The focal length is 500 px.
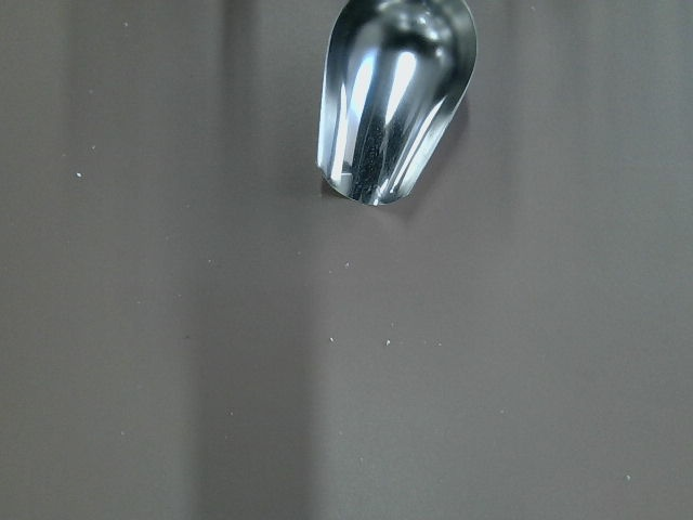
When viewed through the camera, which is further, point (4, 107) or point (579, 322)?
point (4, 107)

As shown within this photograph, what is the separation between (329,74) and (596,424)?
30.4 cm

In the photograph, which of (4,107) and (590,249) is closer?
(590,249)

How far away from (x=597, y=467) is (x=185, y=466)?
0.294 meters

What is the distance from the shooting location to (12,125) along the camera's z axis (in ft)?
1.247

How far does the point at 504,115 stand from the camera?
0.360 m

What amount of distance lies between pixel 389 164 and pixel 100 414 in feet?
0.919

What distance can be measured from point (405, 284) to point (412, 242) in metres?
0.031

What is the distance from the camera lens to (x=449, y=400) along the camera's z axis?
0.358 meters

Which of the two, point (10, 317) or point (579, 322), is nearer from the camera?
point (579, 322)

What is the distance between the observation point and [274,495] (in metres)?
0.363

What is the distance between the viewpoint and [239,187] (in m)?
0.370

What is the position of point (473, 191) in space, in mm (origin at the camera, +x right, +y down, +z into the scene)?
(90, -48, 360)

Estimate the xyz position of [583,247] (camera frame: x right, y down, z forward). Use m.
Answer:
(0.166, -0.008, 0.354)

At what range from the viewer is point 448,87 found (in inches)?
13.20

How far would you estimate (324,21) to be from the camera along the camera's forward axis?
14.53 inches

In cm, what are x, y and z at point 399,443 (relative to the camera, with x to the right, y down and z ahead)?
(3.7, 13.3, 35.9)

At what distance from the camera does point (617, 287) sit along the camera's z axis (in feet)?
1.156

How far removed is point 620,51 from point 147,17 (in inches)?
13.68

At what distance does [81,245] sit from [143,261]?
4.9 centimetres

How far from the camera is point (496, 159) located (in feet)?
1.179
